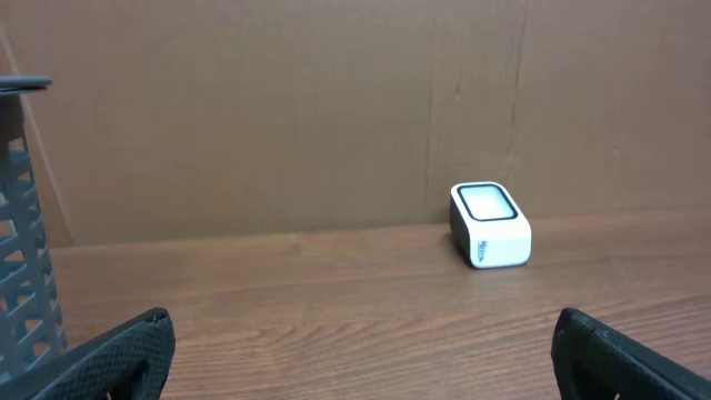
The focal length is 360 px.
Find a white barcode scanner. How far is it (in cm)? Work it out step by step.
Pixel: (490, 226)
Edges: (450, 225), (529, 225)
Size in pixels = 529 - 450 = 79 px
Real size ≈ 11.3 cm
Distance = focal length × real size / size in pixels = 360 × 11.3 / 79 = 51.5 cm
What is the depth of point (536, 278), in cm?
48.4
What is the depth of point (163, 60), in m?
0.55
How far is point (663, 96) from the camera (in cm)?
61.0
